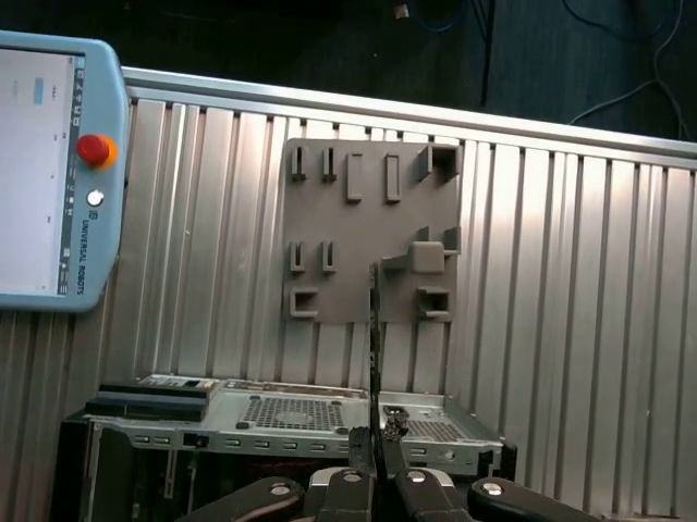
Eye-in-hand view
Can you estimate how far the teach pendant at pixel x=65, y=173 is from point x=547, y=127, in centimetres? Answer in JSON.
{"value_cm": 57.0}
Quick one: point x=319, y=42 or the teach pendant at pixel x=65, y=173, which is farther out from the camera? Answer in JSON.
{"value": "point x=319, y=42"}
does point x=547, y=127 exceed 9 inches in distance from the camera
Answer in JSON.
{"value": true}
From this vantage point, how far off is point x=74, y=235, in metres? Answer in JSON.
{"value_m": 0.453}
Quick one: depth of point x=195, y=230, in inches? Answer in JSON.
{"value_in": 19.8}
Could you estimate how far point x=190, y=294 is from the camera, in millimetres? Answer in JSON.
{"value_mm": 498}
